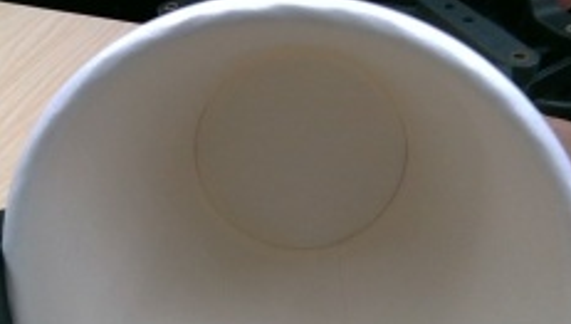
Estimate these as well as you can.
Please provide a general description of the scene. The view looks down into a white, round-rimmed cup that fills most of the image. A light wood-toned surface is visible at the upper left, and dark mechanical-looking parts are visible behind the rim at the upper right.
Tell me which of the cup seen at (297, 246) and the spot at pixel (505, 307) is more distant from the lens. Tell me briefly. The cup seen at (297, 246), by depth.
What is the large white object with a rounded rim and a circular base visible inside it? It is a cup, seen from above through its open top.
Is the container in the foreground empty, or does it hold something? The container appears to be empty.
